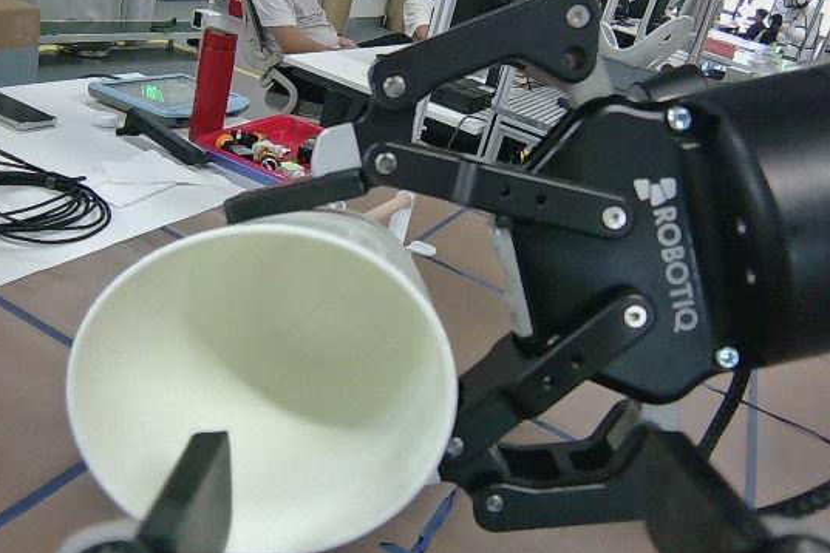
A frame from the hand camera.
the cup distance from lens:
21.6 cm
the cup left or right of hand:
left
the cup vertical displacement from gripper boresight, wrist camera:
up by 0.9 cm
